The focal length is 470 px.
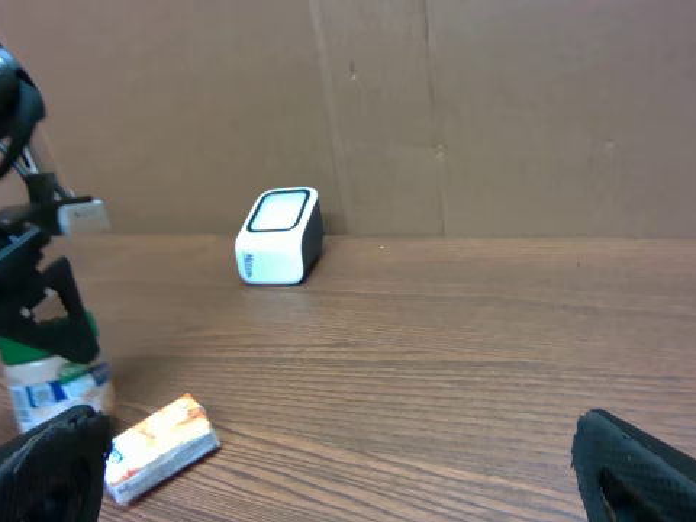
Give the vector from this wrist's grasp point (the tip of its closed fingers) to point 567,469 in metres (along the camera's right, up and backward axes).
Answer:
(0.138, -0.096, -0.198)

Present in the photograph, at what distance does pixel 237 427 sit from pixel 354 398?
9.6cm

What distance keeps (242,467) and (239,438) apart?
1.15 inches

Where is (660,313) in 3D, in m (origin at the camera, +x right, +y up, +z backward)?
(0.282, -0.048, -0.419)

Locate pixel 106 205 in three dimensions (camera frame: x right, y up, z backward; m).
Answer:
(-0.484, 0.112, -0.943)

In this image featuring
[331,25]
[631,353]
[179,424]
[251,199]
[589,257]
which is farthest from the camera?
[251,199]

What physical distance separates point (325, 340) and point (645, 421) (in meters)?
0.273

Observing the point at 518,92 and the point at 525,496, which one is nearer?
the point at 525,496

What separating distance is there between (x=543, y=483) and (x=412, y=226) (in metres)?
0.425

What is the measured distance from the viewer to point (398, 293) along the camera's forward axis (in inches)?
20.74

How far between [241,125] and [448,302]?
424 millimetres

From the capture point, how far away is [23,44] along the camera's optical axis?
83.2cm

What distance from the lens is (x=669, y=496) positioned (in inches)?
2.71

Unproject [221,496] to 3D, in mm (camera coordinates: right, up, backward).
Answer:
(-85, -158, -314)

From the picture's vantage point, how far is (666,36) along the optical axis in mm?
458

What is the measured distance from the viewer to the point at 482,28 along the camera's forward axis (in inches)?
20.41

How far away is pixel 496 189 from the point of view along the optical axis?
0.597 metres

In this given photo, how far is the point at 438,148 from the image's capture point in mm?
602

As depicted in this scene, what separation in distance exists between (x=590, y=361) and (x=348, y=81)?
436 mm

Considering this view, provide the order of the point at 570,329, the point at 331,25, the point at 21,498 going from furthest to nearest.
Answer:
the point at 331,25, the point at 570,329, the point at 21,498

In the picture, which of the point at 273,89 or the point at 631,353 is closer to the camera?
the point at 631,353

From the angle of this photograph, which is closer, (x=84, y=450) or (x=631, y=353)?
(x=84, y=450)

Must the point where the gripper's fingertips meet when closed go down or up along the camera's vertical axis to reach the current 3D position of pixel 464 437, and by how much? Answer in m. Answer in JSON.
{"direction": "down", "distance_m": 0.089}

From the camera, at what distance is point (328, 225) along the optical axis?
0.726m

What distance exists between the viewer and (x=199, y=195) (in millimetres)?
815

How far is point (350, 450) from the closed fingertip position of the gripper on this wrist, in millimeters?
260

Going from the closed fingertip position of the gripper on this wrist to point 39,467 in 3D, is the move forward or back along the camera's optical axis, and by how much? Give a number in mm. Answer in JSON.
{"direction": "back", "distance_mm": 22}
